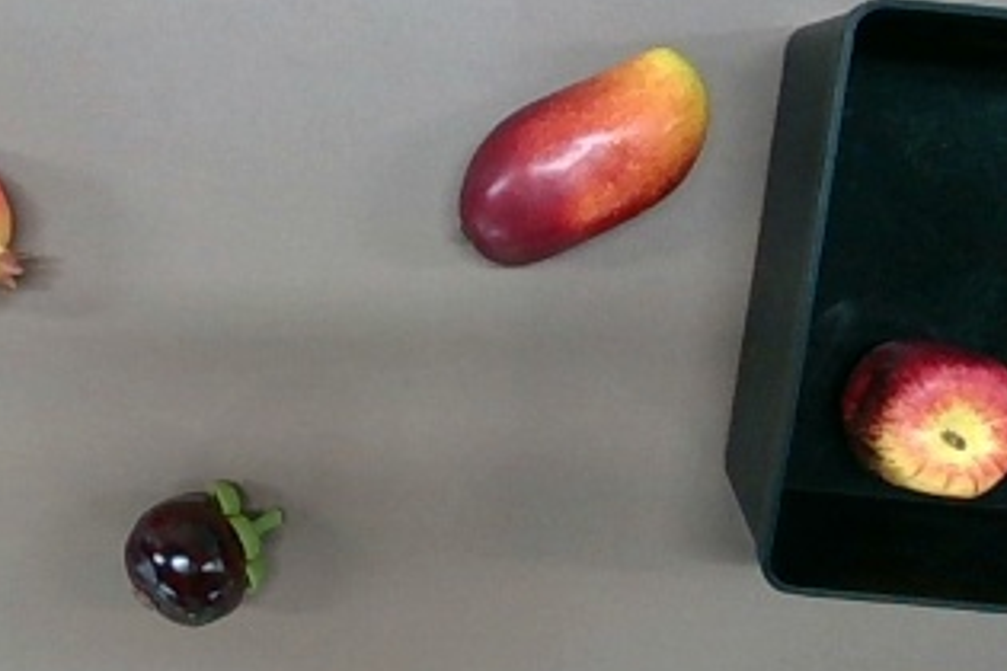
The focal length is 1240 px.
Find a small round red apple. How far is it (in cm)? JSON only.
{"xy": [931, 407], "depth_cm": 52.7}
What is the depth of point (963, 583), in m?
0.518
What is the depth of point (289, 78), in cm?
57.2
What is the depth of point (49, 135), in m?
0.581
